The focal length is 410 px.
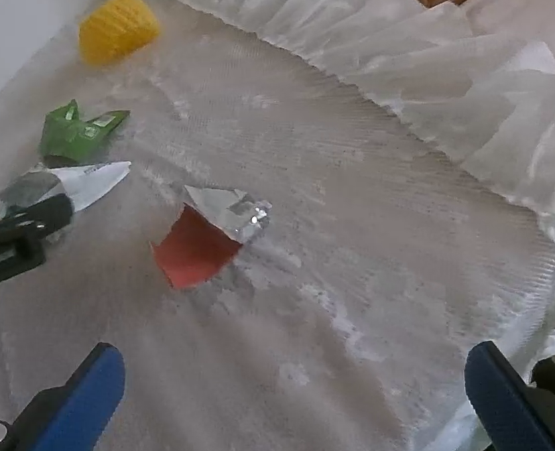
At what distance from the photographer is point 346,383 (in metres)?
0.164

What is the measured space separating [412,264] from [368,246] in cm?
2.2

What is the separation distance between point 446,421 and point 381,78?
18.8 cm

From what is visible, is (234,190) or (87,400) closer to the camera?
(87,400)

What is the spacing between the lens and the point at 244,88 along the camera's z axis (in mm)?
270

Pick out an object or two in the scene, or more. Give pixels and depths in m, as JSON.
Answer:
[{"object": "red wrapper", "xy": [201, 246], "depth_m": 0.200}]

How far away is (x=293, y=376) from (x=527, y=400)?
0.112 meters

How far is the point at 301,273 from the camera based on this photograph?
7.67 inches

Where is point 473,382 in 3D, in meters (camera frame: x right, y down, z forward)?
(0.054, 0.044, 0.100)

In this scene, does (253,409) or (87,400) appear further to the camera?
(253,409)

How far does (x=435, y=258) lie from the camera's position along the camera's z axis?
0.176m

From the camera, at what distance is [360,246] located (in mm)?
191

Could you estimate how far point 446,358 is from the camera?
0.155 meters

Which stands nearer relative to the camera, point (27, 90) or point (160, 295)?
point (160, 295)

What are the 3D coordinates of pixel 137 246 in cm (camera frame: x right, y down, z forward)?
(-8.4, 1.3, 23.7)

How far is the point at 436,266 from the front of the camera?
174 millimetres

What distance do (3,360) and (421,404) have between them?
268 millimetres

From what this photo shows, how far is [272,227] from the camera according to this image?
21.1 centimetres
